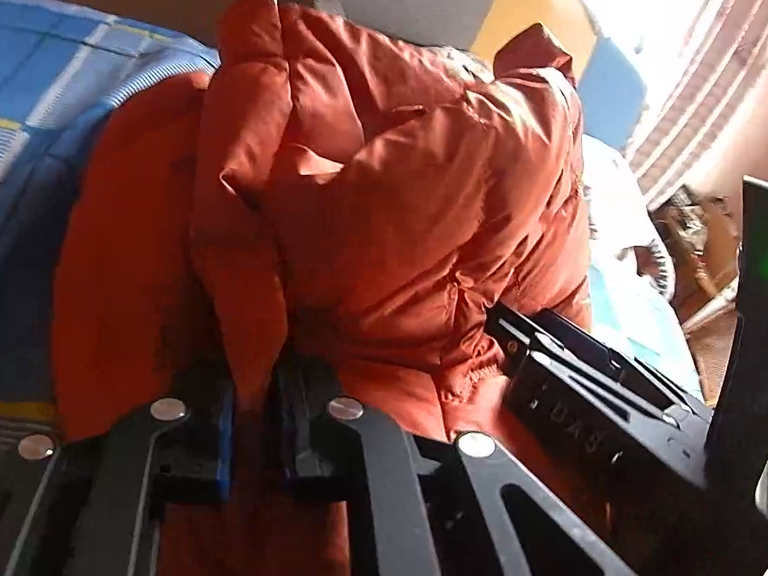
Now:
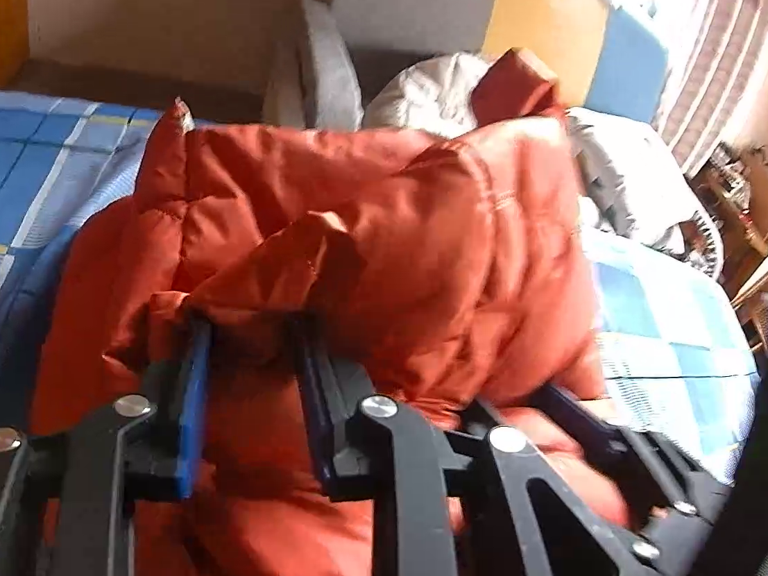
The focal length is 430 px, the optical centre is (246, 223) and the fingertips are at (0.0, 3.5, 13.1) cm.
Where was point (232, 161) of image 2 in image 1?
[325, 38]
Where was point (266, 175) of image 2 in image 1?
[357, 57]
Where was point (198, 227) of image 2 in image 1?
[306, 80]
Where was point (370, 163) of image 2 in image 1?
[437, 76]
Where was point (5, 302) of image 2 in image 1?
[21, 172]
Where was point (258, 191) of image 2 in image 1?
[350, 69]
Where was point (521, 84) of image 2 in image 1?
[545, 51]
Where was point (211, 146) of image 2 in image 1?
[304, 21]
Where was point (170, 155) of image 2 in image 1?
[265, 20]
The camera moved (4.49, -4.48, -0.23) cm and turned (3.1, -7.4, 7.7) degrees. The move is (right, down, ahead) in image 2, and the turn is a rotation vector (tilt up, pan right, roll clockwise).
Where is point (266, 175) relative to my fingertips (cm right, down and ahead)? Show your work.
Same point in image 1: (357, 57)
Lens distortion: large, but it mostly cancels out here
Without the rotation = (357, 57) rotated by (-3.1, 7.4, -7.7) degrees = (393, 60)
Disparity in x = 393 - 266 = 127 px
Pixels from centre = 393 - 246 = 147 px
Depth = (focal length × move right - pixels from centre × move ahead) / disparity = (430 × 4.49 - 147 × (-0.23)) / 127 = (1930.7 - (-33.81)) / 127 = 1964.51 / 127 = 15.5 cm
Right of the camera = (x - centre x) × depth / focal length = (266 - 246) × 15.5 / 430 = 0.7 cm
Down from the camera = (y - centre y) × depth / focal length = (175 - 223) × 15.5 / 430 = -1.7 cm
Offset = (right, down, depth) - fingertips = (0.7, -1.7, 15.5) - (0.0, 3.5, 13.1) = (0.7, -5.2, 2.4) cm
Is that point where the fingertips would close? no
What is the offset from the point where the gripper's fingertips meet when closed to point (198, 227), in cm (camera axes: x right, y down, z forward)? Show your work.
Same point in image 1: (306, 80)
Lens distortion: small
Without the rotation = (306, 80) rotated by (-3.1, 7.4, -7.7) degrees = (344, 92)
Disparity in x = 344 - 198 = 146 px
Pixels from centre = 344 - 246 = 98 px
Depth = (focal length × move right - pixels from centre × move ahead) / disparity = (430 × 4.49 - 98 × (-0.23)) / 146 = (1930.7 - (-22.54)) / 146 = 1953.24 / 146 = 13.4 cm
Right of the camera = (x - centre x) × depth / focal length = (198 - 246) × 13.4 / 430 = -1.5 cm
Down from the camera = (y - centre y) × depth / focal length = (227 - 223) × 13.4 / 430 = 0.1 cm
Offset = (right, down, depth) - fingertips = (-1.5, 0.1, 13.4) - (0.0, 3.5, 13.1) = (-1.5, -3.4, 0.3) cm
Is that point where the fingertips would close? no
